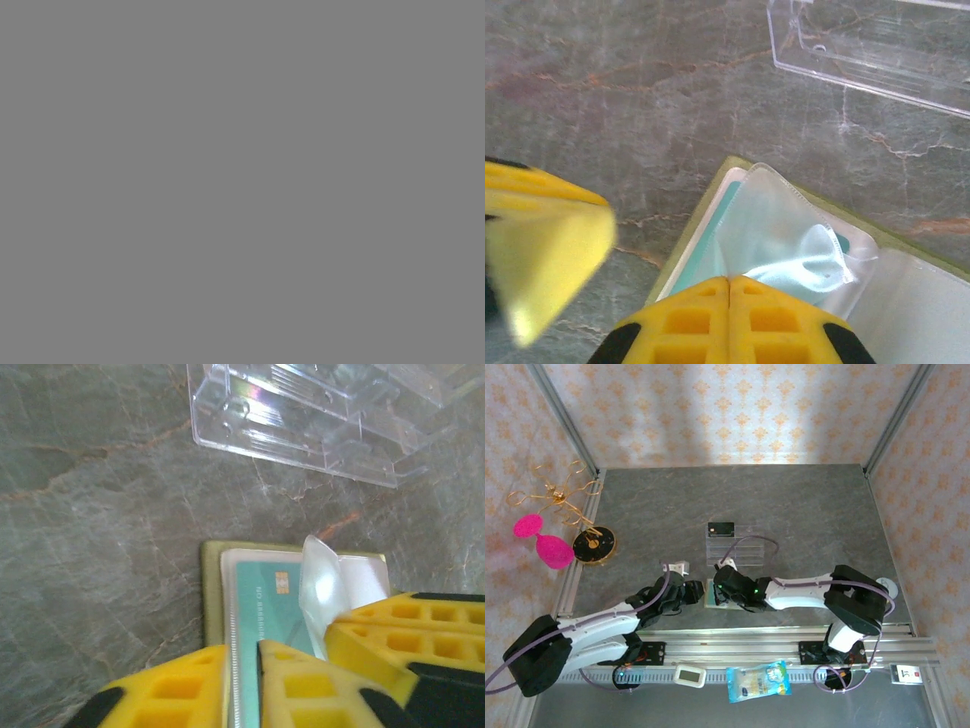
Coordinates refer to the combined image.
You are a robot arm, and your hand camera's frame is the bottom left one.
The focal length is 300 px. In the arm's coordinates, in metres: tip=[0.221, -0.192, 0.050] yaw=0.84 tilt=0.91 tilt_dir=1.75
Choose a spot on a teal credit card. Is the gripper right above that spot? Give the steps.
Teal credit card: pixel (273, 607)
Where the gripper would land: (182, 646)
Error right in the picture: about 0.043 m
Error up in the picture: about 0.017 m
Picture right, in the arm's axes = (cos(yaw), sin(yaw)) = (cos(0.84), sin(0.84)) = (0.667, 0.745)
Picture up, in the arm's axes = (-sin(yaw), cos(yaw)) = (-0.745, 0.667)
Move = error right * picture right + error up * picture up = 0.043 * (0.667, 0.745) + 0.017 * (-0.745, 0.667) = (0.016, 0.043) m
Target = tip + move = (0.221, -0.192) + (0.016, 0.043) = (0.237, -0.149) m
Length of the move = sqrt(0.016^2 + 0.043^2) = 0.046 m
Lined up (within 0.02 m)? 0.046 >= 0.02, so no
